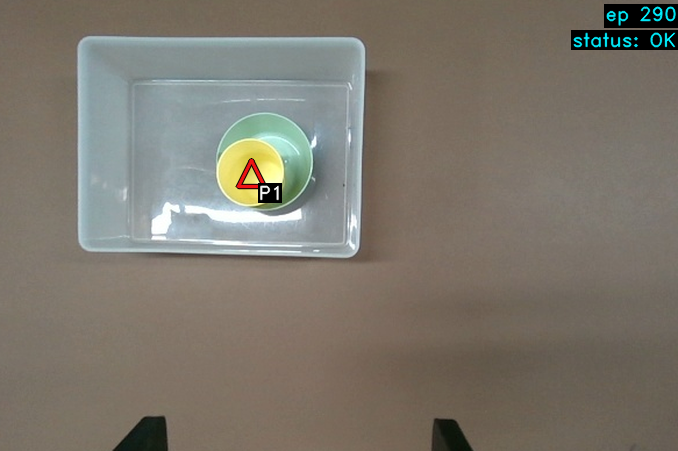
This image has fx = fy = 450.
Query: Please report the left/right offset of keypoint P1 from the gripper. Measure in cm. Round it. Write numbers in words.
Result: Left by eight centimetres.
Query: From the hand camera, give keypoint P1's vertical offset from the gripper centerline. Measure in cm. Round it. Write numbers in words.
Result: Up by fifteen centimetres.
